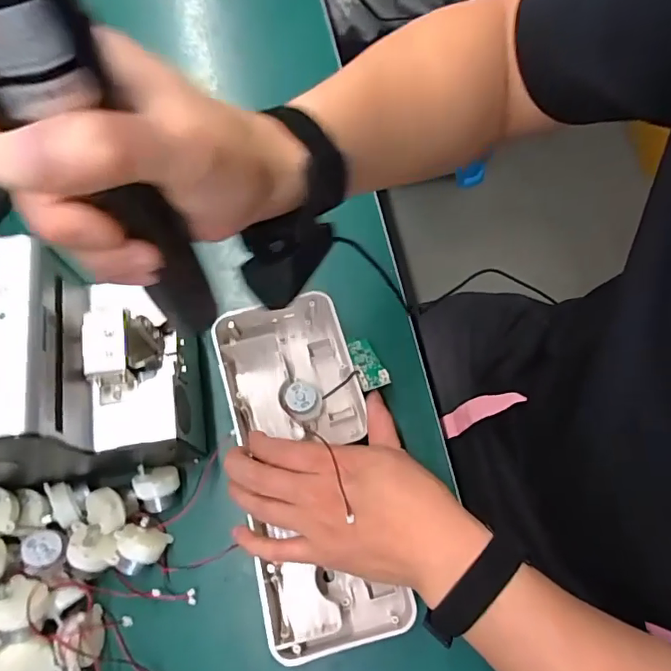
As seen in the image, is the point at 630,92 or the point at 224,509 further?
the point at 224,509

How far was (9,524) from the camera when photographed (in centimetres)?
35.0

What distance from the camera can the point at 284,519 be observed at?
32.4 cm

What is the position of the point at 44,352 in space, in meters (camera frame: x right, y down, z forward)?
(-0.166, 0.011, 0.300)

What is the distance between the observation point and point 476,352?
57.7 centimetres

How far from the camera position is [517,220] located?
1.002m

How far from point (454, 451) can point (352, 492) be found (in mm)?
243

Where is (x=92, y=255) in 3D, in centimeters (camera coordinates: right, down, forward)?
(-9.7, -3.2, 21.3)

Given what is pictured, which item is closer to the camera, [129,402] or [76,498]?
[129,402]

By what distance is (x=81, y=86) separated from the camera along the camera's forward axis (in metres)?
0.161

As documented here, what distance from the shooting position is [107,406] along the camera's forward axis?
34.3 cm

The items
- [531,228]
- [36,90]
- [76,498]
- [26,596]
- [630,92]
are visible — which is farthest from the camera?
[531,228]

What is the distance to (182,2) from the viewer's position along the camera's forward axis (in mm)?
617

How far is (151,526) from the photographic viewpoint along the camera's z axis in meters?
0.374

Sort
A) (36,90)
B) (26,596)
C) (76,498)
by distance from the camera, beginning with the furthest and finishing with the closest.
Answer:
(76,498) → (26,596) → (36,90)

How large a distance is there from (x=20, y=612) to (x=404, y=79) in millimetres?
400

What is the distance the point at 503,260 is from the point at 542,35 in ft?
2.564

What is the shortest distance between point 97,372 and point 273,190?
180 millimetres

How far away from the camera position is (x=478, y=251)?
3.426 ft

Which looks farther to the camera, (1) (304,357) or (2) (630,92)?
(1) (304,357)

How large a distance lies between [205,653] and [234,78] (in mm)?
552

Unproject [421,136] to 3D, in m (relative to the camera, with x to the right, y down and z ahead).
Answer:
(0.055, -0.124, 0.322)

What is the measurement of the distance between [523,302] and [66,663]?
559mm
